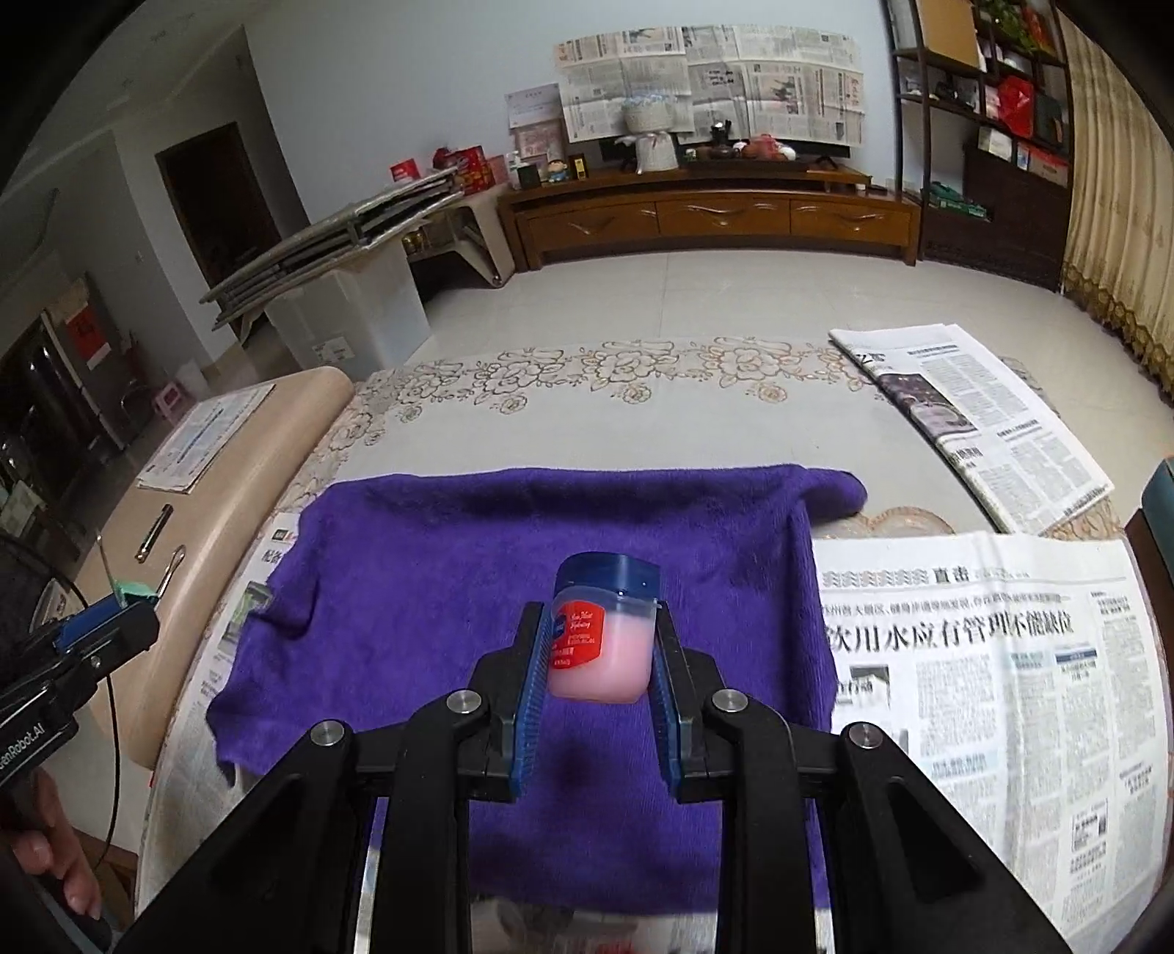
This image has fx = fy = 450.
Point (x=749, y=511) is 0.028 meters above the table.
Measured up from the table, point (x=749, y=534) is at 0.022 meters.
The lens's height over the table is 0.219 meters.
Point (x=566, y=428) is 0.000 meters above the table.
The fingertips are 0.100 meters off the table.
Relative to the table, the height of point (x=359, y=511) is 0.030 meters.
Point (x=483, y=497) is 0.031 meters above the table.
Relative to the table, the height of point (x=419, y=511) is 0.025 meters.
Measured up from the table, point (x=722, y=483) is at 0.035 meters.
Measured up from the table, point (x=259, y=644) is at 0.039 meters.
